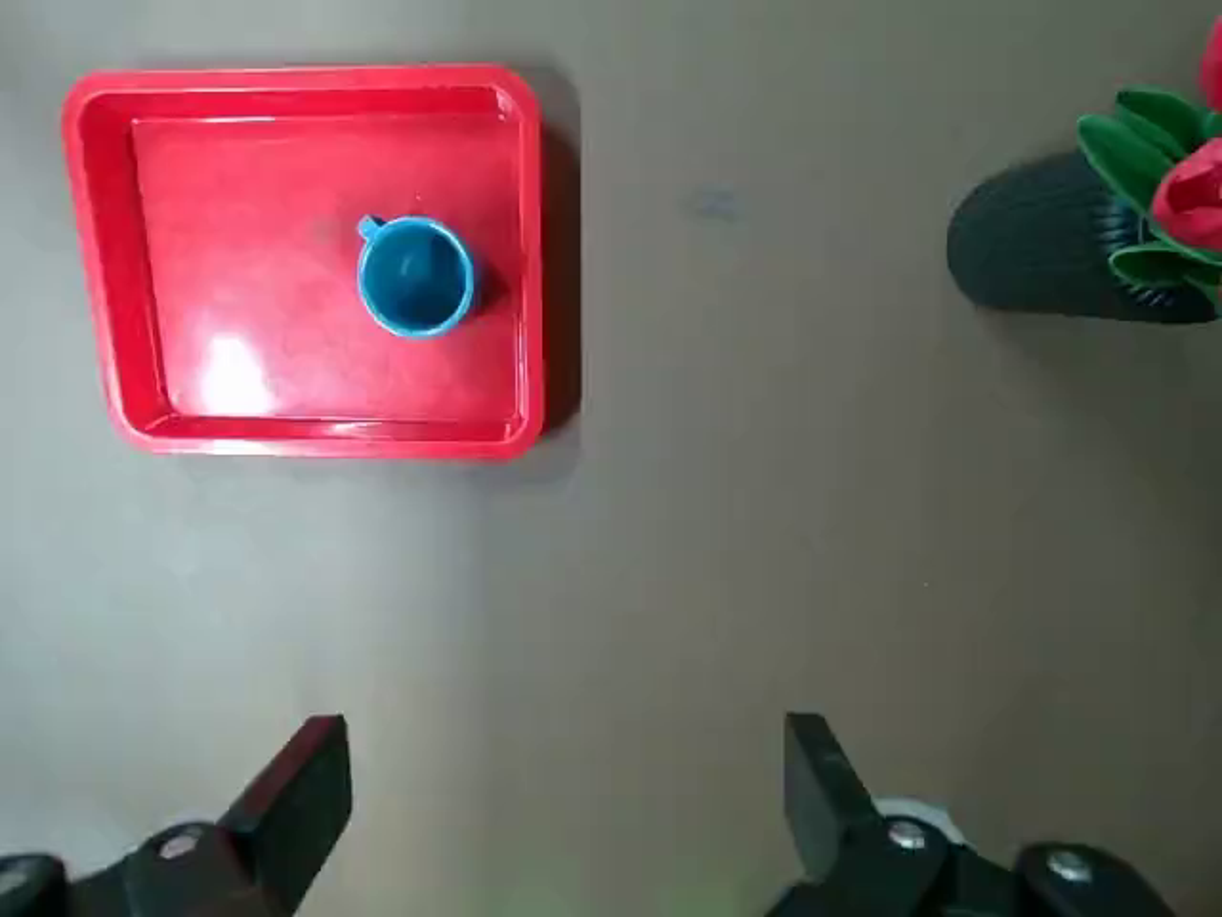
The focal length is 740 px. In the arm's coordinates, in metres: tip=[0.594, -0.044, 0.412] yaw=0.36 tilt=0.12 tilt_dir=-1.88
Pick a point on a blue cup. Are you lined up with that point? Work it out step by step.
Blue cup: at (413, 268)
Spot straight below the gripper: (645, 419)
Offset right in the image ≈ -0.163 m
Offset up in the image ≈ 0.112 m
Image right, in the arm's axes = (cos(yaw), sin(yaw)) = (cos(0.36), sin(0.36)) = (0.936, 0.352)
Image up, in the arm's axes = (-sin(yaw), cos(yaw)) = (-0.352, 0.936)
Move = offset right × image right + offset up × image up = -0.163 × (0.936, 0.352) + 0.112 × (-0.352, 0.936) = (-0.192, 0.047) m
Target = tip + move = (0.594, -0.044) + (-0.192, 0.047) = (0.402, 0.003) m
Distance to move = √((-0.192)² + 0.047²) = 0.198 m
Lined up (within 0.02 m)? 0.198 ≥ 0.02, so no
